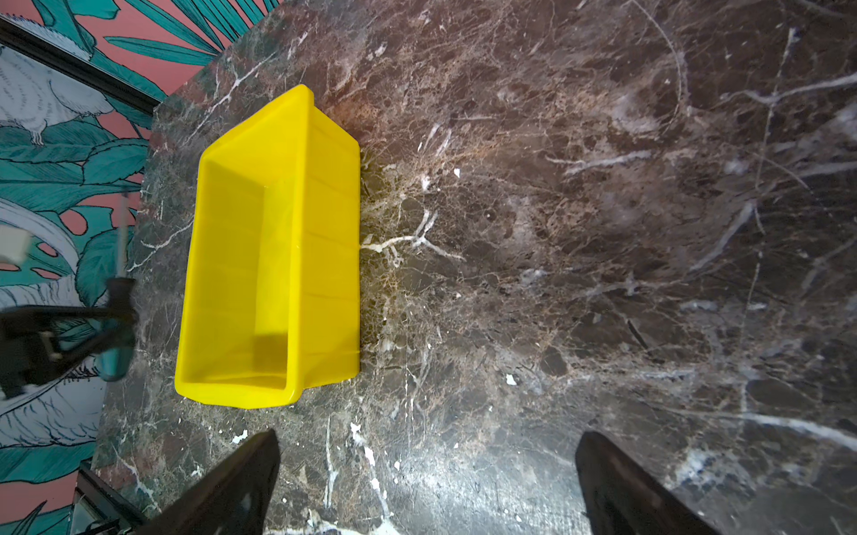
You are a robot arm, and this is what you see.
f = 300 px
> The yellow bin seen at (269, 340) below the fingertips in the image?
No.
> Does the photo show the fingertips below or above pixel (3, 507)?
The fingertips appear above pixel (3, 507) in the photo.
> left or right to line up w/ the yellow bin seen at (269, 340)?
Confirmed: left.
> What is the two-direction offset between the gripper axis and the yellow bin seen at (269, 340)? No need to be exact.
It's 7in left and 5in down in the gripper's frame.
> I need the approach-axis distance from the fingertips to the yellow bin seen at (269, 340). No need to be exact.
About 8in, forward only.
